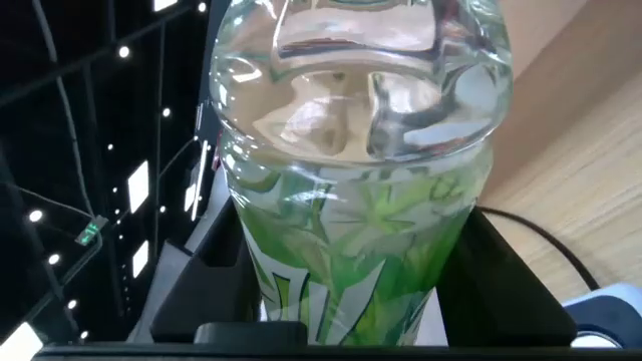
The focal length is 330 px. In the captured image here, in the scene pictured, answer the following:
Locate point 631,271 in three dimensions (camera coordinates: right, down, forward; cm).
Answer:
(18.8, 5.4, 19.5)

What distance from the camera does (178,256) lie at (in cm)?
72.0

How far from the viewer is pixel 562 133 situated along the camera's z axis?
292 millimetres

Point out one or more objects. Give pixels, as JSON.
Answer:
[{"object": "green-label bottle", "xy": [362, 201]}]

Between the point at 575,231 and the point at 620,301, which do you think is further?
the point at 575,231

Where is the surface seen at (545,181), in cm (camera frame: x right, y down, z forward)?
(20.1, 0.0, 28.8)

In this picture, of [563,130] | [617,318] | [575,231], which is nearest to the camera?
[617,318]

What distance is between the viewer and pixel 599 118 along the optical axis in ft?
0.85

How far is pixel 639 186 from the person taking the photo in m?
0.21

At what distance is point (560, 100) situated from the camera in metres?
0.31

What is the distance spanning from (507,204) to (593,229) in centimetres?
9.6

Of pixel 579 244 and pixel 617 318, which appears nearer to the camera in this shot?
pixel 617 318

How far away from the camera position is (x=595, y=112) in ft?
0.87

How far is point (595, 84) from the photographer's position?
0.911ft

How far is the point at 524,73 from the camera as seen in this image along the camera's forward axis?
1.261ft

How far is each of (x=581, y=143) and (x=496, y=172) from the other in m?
0.10

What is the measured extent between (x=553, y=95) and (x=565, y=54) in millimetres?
47
